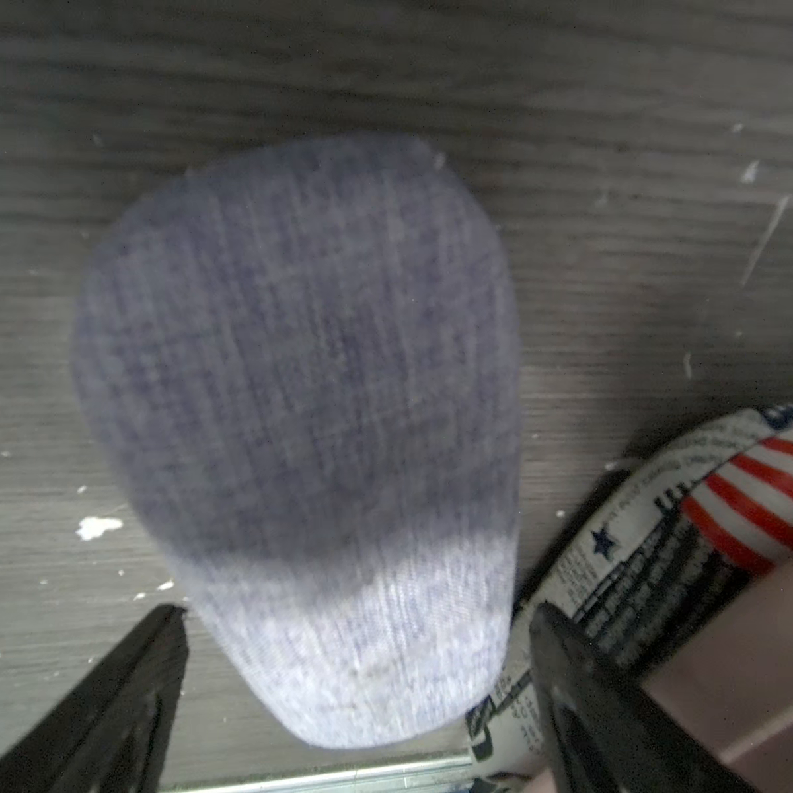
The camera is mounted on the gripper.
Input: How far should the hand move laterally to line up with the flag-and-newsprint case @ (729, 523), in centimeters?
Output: It's 7.5 cm right.
